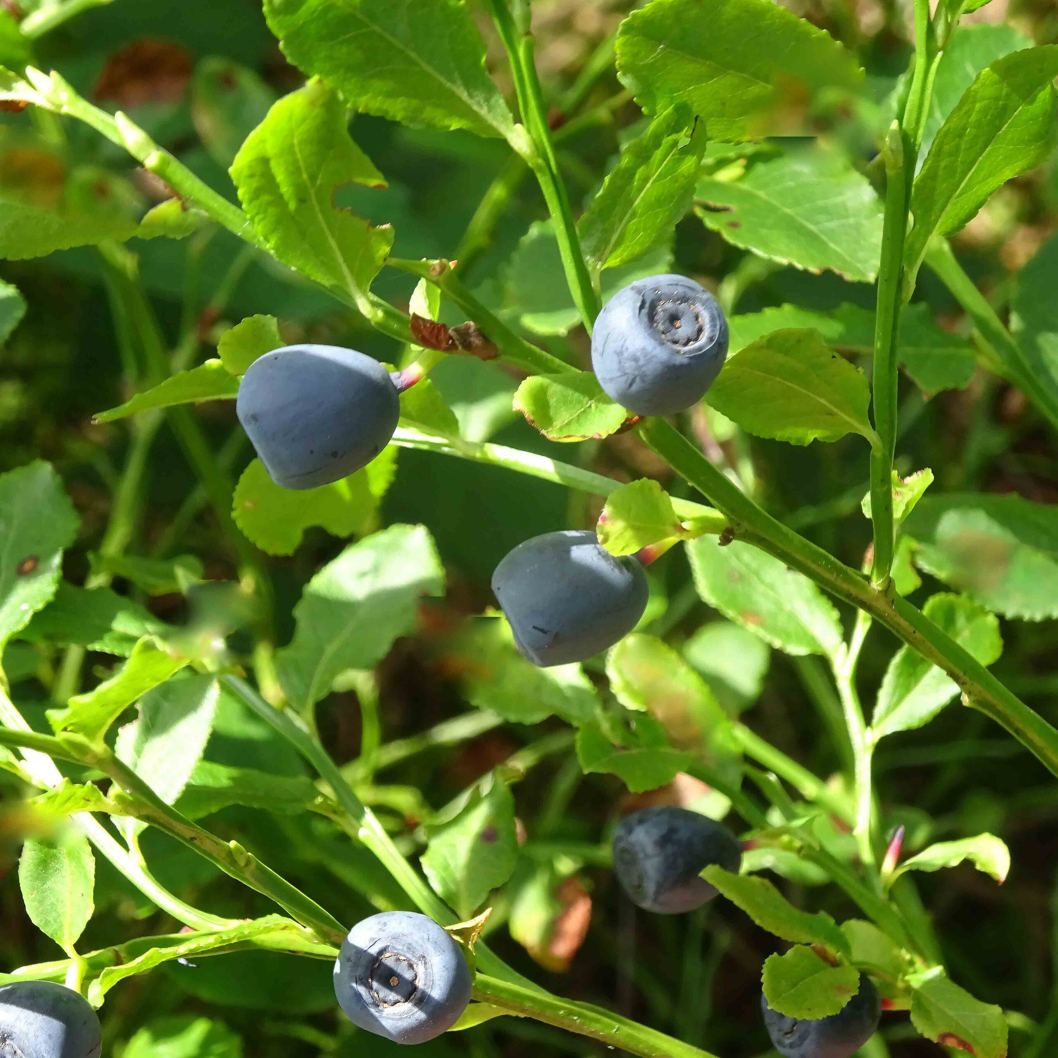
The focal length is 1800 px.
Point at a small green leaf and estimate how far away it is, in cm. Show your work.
Location: (308, 188)
Edges: (280, 99), (352, 296)
Apparent size = √((352 − 280)² + (296 − 99)²) = 210 px
Actual size ≈ 1.1 cm
Depth = focal length × actual size ÷ apparent size = 1800 × 1.1 ÷ 210 = 9.4 cm
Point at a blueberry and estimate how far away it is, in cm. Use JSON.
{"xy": [316, 413], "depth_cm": 9.7}
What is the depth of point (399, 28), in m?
0.100
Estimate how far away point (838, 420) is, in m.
0.104
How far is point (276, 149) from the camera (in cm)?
9.6
